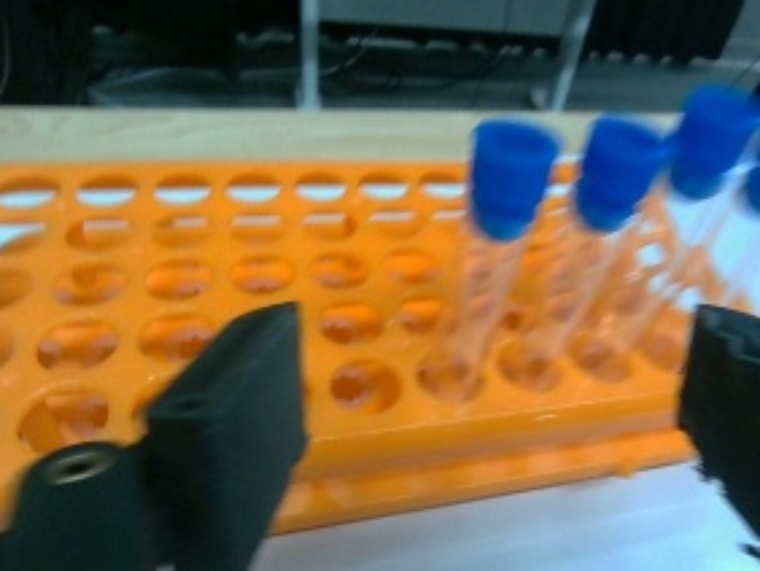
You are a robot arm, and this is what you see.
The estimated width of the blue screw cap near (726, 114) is 1.4cm.
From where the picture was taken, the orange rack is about 16.3cm away.
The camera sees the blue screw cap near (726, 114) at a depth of 11.5cm.
